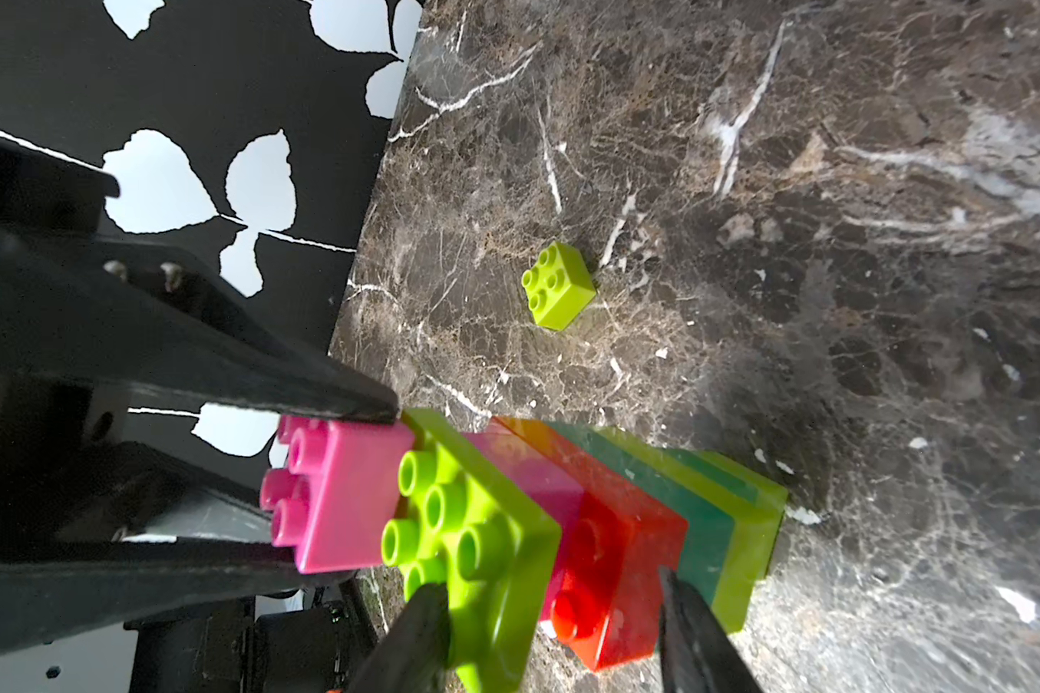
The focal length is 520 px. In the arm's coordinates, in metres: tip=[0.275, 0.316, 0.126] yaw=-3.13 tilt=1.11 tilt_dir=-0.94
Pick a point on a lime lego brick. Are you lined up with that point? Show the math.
Lime lego brick: at (472, 535)
Where the gripper would land if lowered vertically: (553, 601)
Error right in the picture ≈ -0.010 m
Error up in the picture ≈ 0.011 m
Picture right, in the arm's axes = (cos(yaw), sin(yaw)) = (cos(-3.13), sin(-3.13)) = (-1.000, -0.012)
Picture up, in the arm's axes = (-sin(yaw), cos(yaw)) = (0.012, -1.000)
Move = error right * picture right + error up * picture up = -0.010 * (-1.000, -0.012) + 0.011 * (0.012, -1.000) = (0.010, -0.011) m
Target = tip + move = (0.275, 0.316) + (0.010, -0.011) = (0.285, 0.305) m
Length of the move = sqrt(0.010^2 + (-0.011)^2) = 0.015 m
Lined up (within 0.02 m)? 0.015 < 0.02, so yes
